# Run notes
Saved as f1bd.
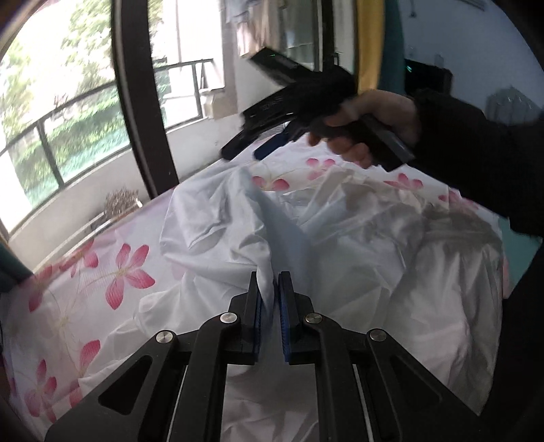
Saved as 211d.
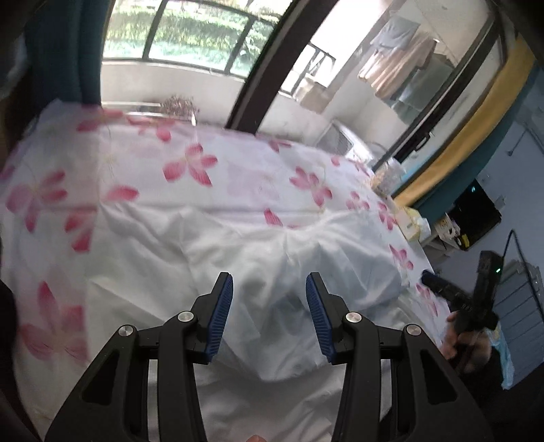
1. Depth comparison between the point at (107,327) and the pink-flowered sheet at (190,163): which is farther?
the pink-flowered sheet at (190,163)
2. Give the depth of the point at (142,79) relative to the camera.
approximately 112.9 centimeters
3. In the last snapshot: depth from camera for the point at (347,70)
approximately 157.4 centimeters
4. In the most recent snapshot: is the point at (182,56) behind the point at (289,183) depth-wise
yes
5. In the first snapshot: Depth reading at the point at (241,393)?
approximately 13.3 centimeters
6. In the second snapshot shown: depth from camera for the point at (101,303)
approximately 13.8 centimeters
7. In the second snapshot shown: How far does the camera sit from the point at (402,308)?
approximately 31.7 centimeters
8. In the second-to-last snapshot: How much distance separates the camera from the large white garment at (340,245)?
approximately 24.6 centimeters
